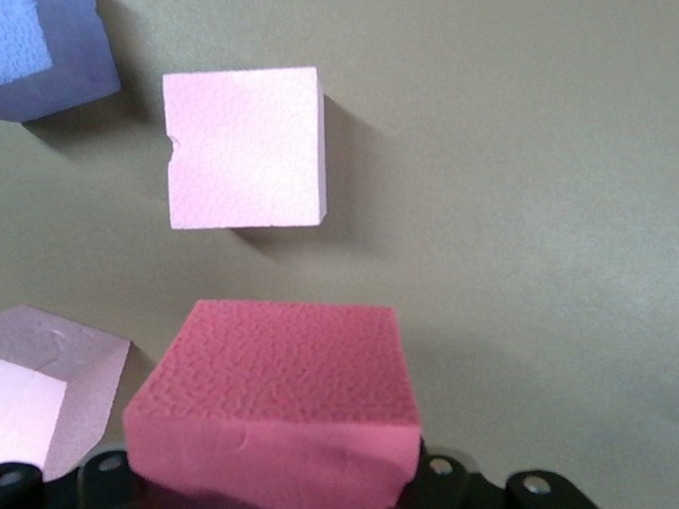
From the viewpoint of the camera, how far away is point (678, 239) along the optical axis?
0.254 m

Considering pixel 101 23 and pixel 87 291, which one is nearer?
pixel 101 23

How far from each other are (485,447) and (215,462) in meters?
0.206

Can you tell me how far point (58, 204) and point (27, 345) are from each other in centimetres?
7.6

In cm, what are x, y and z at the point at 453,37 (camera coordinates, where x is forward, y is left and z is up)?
(24.5, -5.5, 10.5)

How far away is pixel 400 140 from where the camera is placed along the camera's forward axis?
253 mm

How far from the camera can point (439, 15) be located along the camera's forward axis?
0.244 meters

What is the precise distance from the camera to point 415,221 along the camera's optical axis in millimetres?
258

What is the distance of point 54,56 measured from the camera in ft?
0.651

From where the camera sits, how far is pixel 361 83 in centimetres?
25.0

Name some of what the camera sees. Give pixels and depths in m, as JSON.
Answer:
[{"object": "red-pink block", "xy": [280, 413], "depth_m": 0.102}]

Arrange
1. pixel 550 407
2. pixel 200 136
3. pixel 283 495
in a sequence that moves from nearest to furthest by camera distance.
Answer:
1. pixel 283 495
2. pixel 200 136
3. pixel 550 407

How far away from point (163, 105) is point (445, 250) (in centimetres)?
16.1

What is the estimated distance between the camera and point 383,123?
25.2 cm

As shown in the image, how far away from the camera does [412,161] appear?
0.833ft

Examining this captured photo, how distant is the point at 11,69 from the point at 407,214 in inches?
7.23

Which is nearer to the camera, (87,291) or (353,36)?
(353,36)

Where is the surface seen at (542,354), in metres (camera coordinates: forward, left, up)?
(0.265, -0.103, -0.051)
